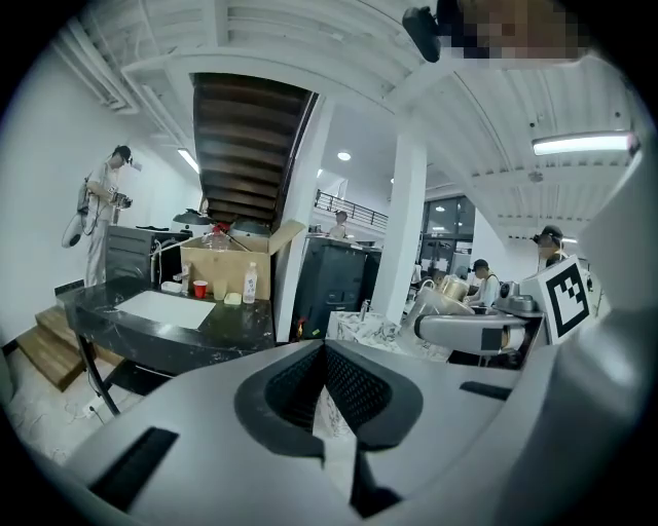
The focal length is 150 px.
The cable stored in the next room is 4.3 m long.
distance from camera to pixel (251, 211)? Somewhere near 2.51 m.
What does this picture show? It is a wide fisheye view over a gripper of a white-walled room with a dark table, a cardboard box, a staircase and several people.
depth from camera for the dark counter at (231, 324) It's roughly 0.55 m from the lens.
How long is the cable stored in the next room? The cable is 4.3 m long.
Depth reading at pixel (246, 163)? The depth is 1.80 m.
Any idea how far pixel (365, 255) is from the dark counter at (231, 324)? About 1.24 m apart.
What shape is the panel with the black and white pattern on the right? The panel is roughly square.
